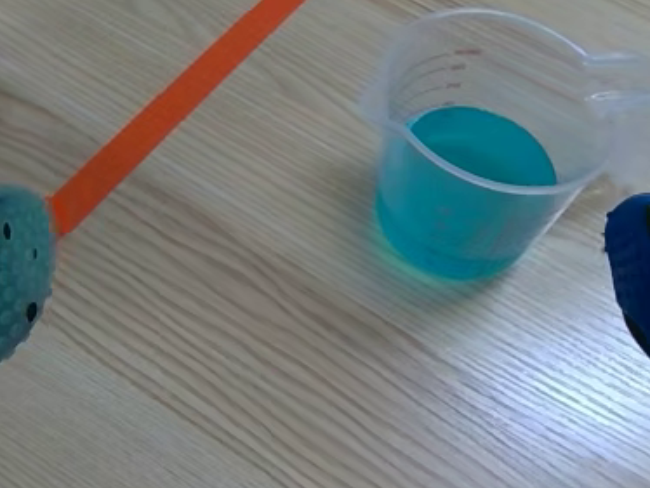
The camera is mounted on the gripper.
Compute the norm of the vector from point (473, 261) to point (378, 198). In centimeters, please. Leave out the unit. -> 5.1
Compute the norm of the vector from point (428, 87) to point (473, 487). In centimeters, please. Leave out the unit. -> 16.5
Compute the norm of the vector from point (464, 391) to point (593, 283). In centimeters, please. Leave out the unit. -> 8.1
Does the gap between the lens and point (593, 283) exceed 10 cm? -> yes
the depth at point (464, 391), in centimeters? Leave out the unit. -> 28.5
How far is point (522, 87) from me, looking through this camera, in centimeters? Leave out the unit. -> 28.4
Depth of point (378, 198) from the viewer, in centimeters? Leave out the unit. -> 30.3
